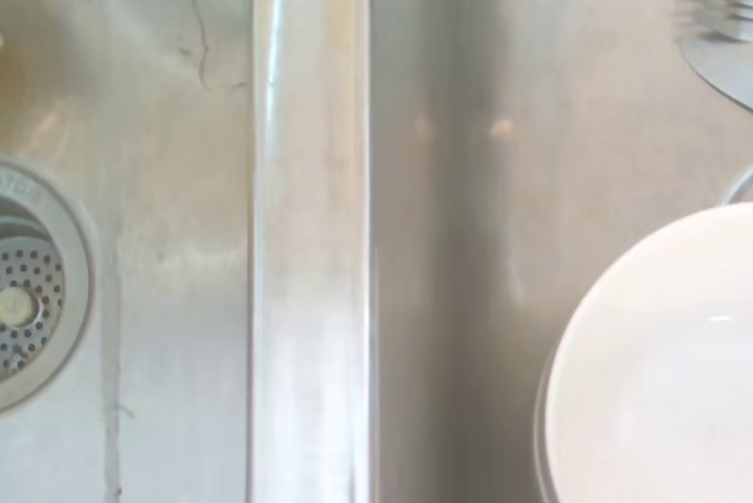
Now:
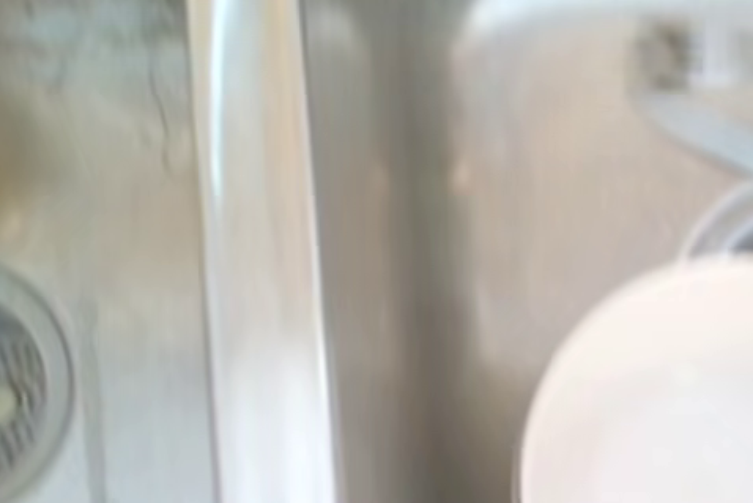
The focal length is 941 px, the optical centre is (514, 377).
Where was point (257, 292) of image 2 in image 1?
[310, 174]
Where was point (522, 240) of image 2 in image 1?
[557, 183]
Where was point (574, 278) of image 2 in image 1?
[607, 225]
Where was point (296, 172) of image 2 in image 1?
[358, 54]
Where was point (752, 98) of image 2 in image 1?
out of view
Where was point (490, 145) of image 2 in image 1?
[533, 84]
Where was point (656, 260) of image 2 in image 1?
[691, 214]
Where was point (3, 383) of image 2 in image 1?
[20, 289]
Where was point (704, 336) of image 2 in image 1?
[744, 282]
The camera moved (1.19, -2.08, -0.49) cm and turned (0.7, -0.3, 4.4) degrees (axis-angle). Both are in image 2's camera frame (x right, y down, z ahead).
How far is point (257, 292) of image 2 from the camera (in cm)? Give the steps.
Match in image 1: (310, 174)
Lens distortion: small
Corrected for the turn = (310, 174) rotated by (-0.7, 0.3, -4.4) degrees = (301, 202)
Shift in y = 202 − 292 = -90 px
Pixels from centre = 202 − 377 = -175 px
Depth = (focal length × move down − pixels from centre × move ahead) / shift = (941 × (-2.08) − (-175) × (-0.49)) / (-90) = (-1957.28 − 85.75) / (-90) = -2043.03 / (-90) = 22.7 cm
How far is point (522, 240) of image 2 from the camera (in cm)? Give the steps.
Match in image 1: (557, 183)
Lens distortion: small
Corrected for the turn = (557, 183) rotated by (-0.7, 0.3, -4.4) degrees = (547, 192)
Shift in y = 192 − 240 = -48 px
Pixels from centre = 192 − 377 = -185 px
Depth = (focal length × move down − pixels from centre × move ahead) / shift = (941 × (-2.08) − (-185) × (-0.49)) / (-48) = (-1957.28 − 90.65) / (-48) = -2047.93 / (-48) = 42.7 cm
